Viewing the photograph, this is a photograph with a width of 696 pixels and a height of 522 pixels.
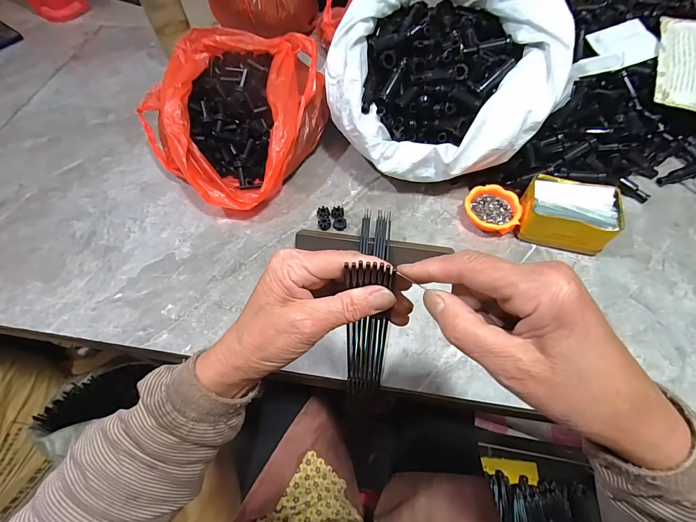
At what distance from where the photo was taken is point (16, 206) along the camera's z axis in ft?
1.863

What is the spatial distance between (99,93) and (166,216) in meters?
0.410

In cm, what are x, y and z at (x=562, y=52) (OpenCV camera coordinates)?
(28.5, -27.8, 45.3)

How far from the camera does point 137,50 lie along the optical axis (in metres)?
0.799

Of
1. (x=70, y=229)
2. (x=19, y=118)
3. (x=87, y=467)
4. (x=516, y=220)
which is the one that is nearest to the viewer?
(x=87, y=467)

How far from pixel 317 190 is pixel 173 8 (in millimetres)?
492

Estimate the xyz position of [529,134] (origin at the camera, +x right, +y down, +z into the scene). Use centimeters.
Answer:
(25.2, -17.5, 47.2)

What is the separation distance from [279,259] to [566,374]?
0.573ft

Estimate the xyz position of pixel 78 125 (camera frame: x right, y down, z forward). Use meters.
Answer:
(-0.526, -0.265, 0.664)

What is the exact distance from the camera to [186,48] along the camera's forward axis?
56.9 centimetres

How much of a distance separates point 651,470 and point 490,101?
43.4 cm

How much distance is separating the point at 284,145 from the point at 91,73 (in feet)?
1.966

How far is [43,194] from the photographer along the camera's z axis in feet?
1.880

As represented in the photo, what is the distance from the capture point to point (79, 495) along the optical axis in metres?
0.238

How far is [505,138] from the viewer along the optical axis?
1.537 feet

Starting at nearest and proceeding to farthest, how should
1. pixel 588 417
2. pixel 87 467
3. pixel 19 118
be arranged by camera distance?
1. pixel 588 417
2. pixel 87 467
3. pixel 19 118

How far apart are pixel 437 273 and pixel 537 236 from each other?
1.139 ft

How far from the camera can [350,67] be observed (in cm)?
47.8

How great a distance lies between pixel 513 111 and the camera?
45.7 cm

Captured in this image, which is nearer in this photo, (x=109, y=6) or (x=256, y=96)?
(x=256, y=96)

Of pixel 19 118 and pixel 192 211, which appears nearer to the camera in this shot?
pixel 192 211

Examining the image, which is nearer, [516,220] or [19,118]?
[516,220]

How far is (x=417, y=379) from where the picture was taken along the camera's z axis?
15.66 inches
